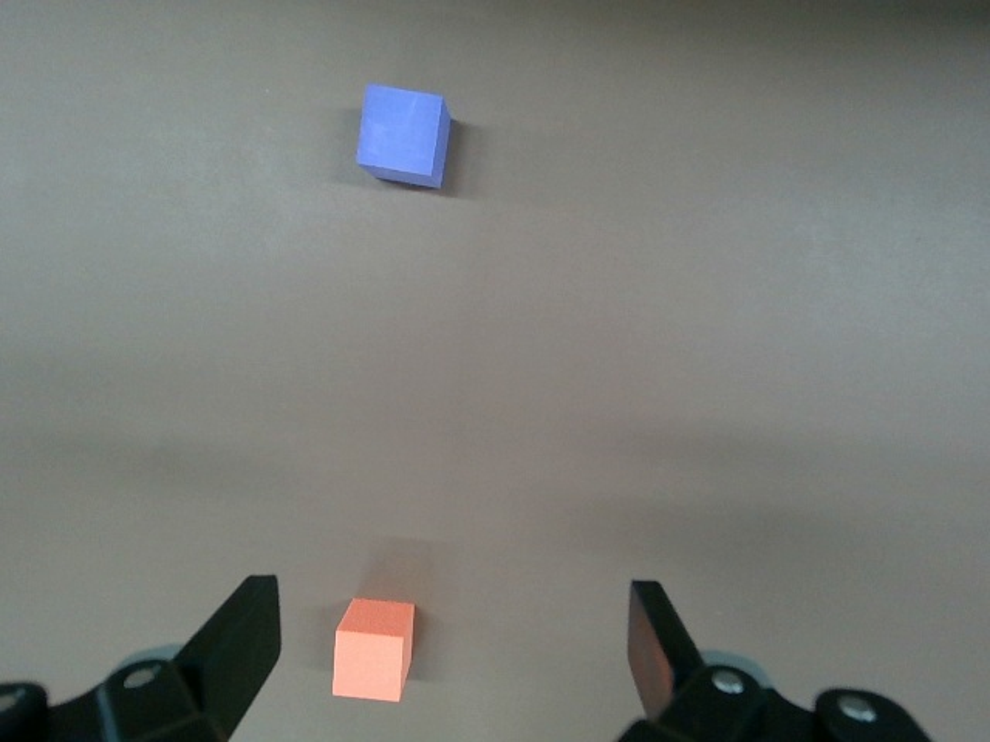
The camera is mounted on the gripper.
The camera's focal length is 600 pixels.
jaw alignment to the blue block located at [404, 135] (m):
0.059 to the left, then 0.207 up
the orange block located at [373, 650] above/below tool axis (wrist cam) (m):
0.225 down
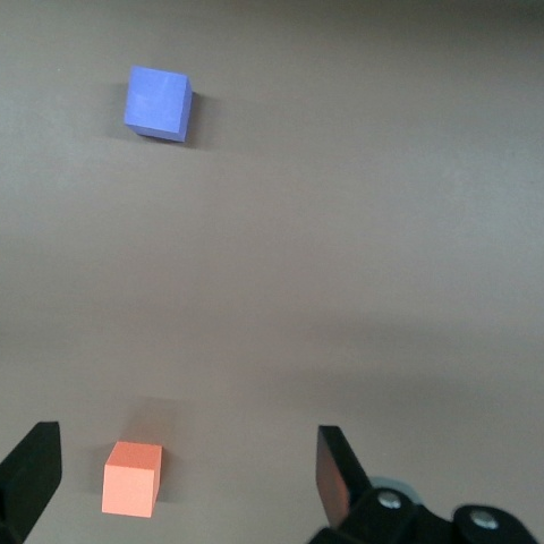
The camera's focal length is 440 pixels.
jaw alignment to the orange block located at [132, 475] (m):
0.094 to the left, then 0.223 down
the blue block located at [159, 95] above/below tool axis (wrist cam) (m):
0.211 up
